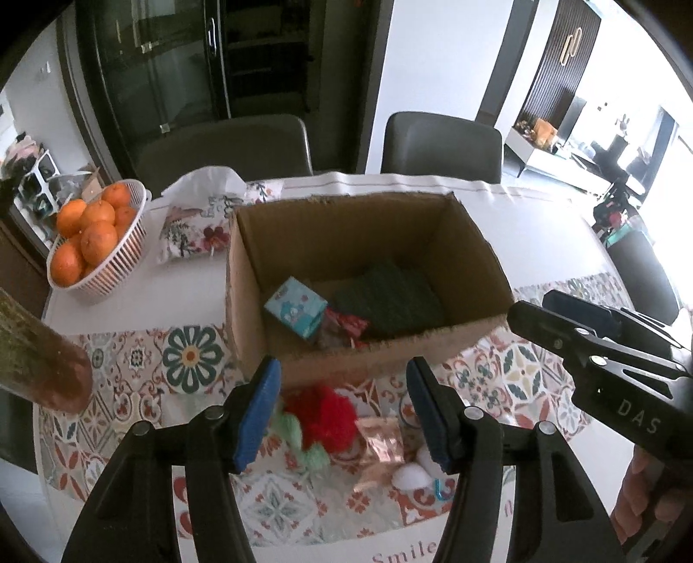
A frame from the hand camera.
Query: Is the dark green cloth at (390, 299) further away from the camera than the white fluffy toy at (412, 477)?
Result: yes
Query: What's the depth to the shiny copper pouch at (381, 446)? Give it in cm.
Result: 23.7 cm.
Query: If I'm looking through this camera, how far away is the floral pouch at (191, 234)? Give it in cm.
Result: Depth: 33.7 cm.
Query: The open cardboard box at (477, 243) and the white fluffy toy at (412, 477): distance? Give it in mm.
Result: Estimated: 248 mm.
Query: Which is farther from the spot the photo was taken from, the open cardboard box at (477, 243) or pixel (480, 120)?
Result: Pixel (480, 120) is the farther one.
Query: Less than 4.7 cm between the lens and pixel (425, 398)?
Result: no
